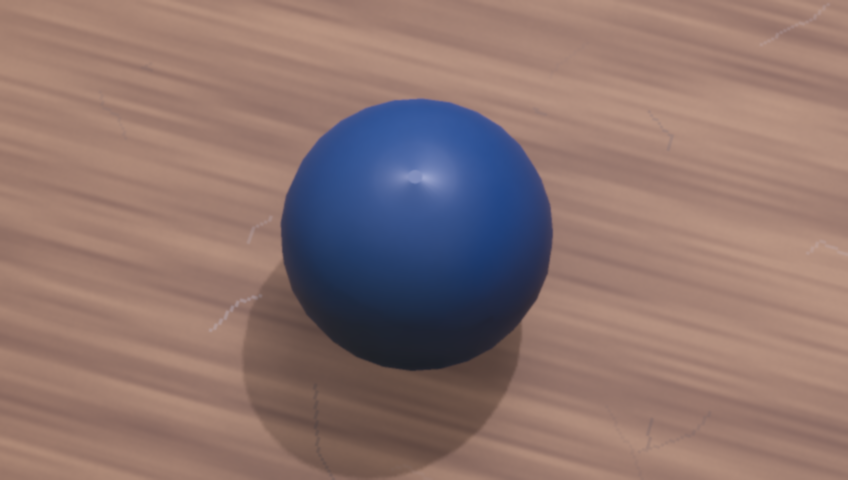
**Question:** What's the depth to the spot at pixel x=522, y=169?
[1] 58.0 cm [2] 94.3 cm [3] 35.7 cm
**Answer:** 1

**Question:** Looking at this photo, what's the depth of the ball at x=416, y=234?
[1] 56.4 cm [2] 120.5 cm
**Answer:** 1

**Question:** In this picture, how far from the camera is the spot at pixel x=341, y=233?
[1] 56.9 cm [2] 128.2 cm [3] 192.5 cm [4] 85.4 cm
**Answer:** 1

**Question:** I'm checking: the spot at pixel x=395, y=144 further than 30 cm from the camera?
[1] Yes [2] No
**Answer:** 1

**Question:** Are the camera and the spot at pixel x=45, y=476 less than 85 cm apart?
[1] Yes [2] No
**Answer:** 1

**Question:** Estimate the distance from the camera to the spot at pixel x=586, y=311.
[1] 116.7 cm [2] 61.6 cm [3] 32.5 cm [4] 17.1 cm
**Answer:** 2

**Question:** How far is the spot at pixel x=260, y=218 from where the picture was taken?
[1] 230.6 cm [2] 120.1 cm [3] 62.6 cm [4] 32.6 cm
**Answer:** 3

